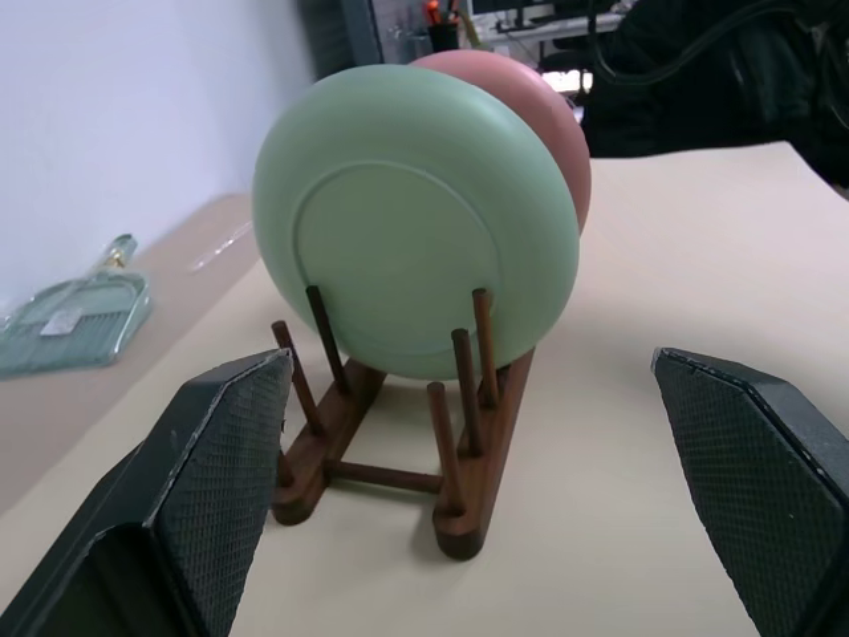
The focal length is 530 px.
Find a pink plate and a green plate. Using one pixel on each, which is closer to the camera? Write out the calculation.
Pink plate: pixel (506, 78), depth ≈ 32.4 cm
Green plate: pixel (405, 191), depth ≈ 24.5 cm
Comparison: 24.5 < 32.4
Closer: green plate
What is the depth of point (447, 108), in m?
0.219
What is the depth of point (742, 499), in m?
0.076
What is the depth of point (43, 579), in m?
0.053
